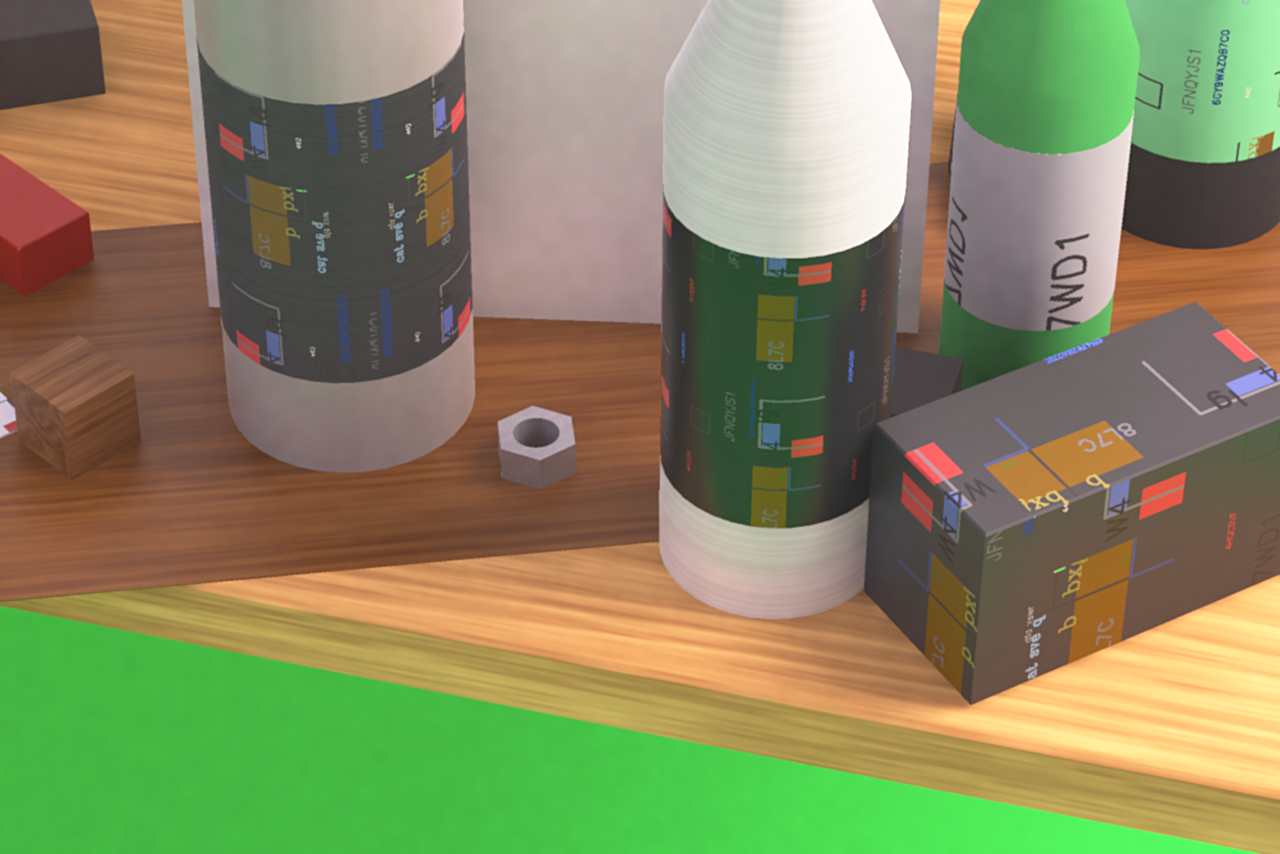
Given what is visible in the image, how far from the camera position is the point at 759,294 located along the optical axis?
3.698 feet

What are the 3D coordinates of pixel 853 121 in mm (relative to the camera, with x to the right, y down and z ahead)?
(64, -92, 1096)

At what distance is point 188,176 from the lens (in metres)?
1.405

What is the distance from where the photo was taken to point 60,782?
201.6cm

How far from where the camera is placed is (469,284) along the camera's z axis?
1264 mm

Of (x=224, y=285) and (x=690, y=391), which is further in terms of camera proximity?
(x=224, y=285)

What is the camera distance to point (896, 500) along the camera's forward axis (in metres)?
1.179

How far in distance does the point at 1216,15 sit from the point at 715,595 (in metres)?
0.287

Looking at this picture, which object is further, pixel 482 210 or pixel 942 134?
pixel 942 134

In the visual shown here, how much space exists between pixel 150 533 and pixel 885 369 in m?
0.262

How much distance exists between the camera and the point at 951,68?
1464 mm

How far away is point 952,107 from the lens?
56.82 inches

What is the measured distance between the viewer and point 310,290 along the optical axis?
121.9 centimetres

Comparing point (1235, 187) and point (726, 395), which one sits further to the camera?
point (1235, 187)

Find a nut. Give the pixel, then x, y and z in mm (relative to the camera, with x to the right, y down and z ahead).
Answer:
(536,447), at (-36, 7, 1280)

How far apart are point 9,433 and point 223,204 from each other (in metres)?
0.129

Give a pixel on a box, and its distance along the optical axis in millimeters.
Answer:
[1076, 501], 1148 millimeters

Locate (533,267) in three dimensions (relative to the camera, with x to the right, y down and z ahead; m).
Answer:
(-0.039, -0.058, 1.322)

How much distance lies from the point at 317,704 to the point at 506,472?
82.3cm
